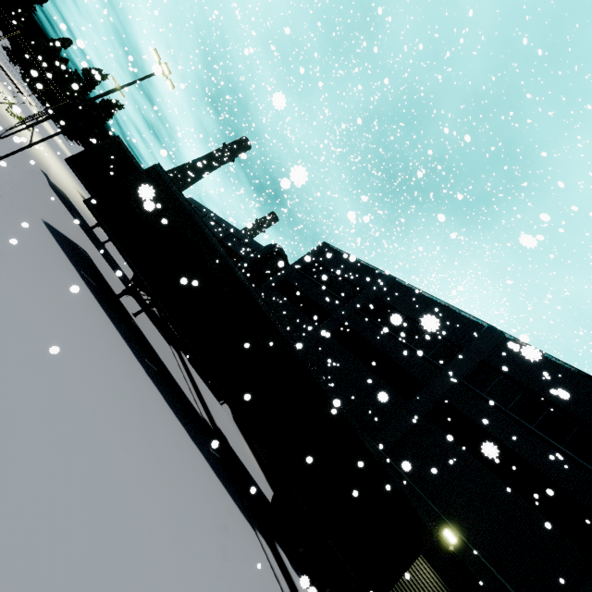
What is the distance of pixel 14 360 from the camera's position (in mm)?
4164

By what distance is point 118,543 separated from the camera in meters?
3.67

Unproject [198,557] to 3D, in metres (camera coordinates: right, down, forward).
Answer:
(-1.66, 4.43, 5.02)

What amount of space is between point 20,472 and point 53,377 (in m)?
1.92

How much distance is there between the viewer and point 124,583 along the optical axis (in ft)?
11.1

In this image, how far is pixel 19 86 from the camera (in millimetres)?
35312

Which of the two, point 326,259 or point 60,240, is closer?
point 60,240

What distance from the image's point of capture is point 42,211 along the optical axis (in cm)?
1029

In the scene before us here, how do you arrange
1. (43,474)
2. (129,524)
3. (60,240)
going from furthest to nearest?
(60,240) → (129,524) → (43,474)

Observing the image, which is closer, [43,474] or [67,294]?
[43,474]

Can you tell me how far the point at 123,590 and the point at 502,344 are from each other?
19.5 meters

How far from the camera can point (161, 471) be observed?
582 centimetres

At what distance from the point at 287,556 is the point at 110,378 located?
6.92m

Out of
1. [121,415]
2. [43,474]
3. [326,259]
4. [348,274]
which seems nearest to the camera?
[43,474]

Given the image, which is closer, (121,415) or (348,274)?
(121,415)

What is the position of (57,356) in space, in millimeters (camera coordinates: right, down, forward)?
(-4190, 1066, 5207)

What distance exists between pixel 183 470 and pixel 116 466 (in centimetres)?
254

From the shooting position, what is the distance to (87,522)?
11.4ft

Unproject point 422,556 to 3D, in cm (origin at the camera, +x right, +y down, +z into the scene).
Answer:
(517, 1067, 1212)

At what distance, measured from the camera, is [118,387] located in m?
6.61

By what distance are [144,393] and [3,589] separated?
5628 millimetres

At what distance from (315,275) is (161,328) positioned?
1428 cm

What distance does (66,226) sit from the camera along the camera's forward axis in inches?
471
